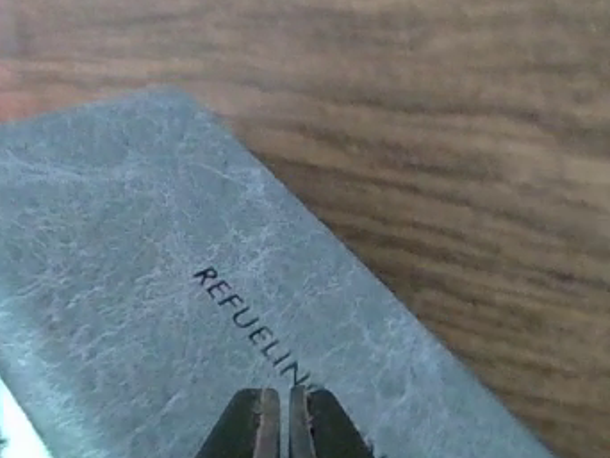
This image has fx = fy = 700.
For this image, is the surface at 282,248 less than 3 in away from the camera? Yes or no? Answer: no
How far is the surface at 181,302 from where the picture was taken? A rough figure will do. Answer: Maybe 0.11 m.
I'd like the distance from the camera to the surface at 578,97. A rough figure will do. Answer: About 0.13 m from the camera.
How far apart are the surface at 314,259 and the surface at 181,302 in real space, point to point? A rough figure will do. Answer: I get 0.03 m.
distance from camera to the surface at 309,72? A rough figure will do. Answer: I'd say 0.17 m.
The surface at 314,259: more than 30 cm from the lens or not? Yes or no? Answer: no
